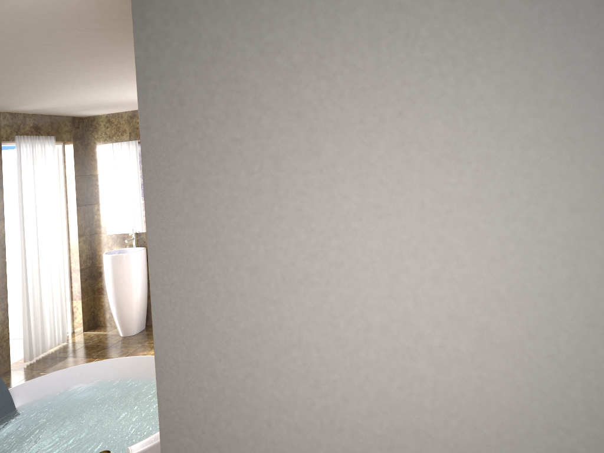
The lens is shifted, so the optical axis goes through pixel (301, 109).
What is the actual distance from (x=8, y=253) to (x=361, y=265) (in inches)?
237

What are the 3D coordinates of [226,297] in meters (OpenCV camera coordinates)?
(-0.22, 0.56, 1.52)

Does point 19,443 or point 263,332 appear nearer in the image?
point 263,332

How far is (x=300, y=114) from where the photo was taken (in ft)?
4.88

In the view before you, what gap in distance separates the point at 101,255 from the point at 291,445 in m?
5.26

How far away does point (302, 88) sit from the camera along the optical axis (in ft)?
4.89

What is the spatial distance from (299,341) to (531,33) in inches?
41.5

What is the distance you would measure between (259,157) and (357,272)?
43 cm

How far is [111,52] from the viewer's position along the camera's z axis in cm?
309

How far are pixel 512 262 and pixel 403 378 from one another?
1.40ft

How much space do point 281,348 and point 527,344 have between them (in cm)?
66

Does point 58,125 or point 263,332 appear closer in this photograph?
point 263,332

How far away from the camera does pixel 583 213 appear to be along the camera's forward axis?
1.27m

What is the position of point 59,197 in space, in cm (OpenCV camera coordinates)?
(-285, 104, 601)

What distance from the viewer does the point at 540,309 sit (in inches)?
50.3

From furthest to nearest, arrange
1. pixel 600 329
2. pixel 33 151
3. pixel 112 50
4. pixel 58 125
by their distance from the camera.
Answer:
pixel 58 125 → pixel 33 151 → pixel 112 50 → pixel 600 329

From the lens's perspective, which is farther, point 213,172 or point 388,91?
point 213,172

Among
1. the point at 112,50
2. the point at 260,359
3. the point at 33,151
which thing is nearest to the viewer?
the point at 260,359

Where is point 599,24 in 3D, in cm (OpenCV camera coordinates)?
(75, -21, 128)

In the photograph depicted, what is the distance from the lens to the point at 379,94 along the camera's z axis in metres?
1.43

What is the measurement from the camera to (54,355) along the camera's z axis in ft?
16.9

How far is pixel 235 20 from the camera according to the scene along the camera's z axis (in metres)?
1.57

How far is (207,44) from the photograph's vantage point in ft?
5.20
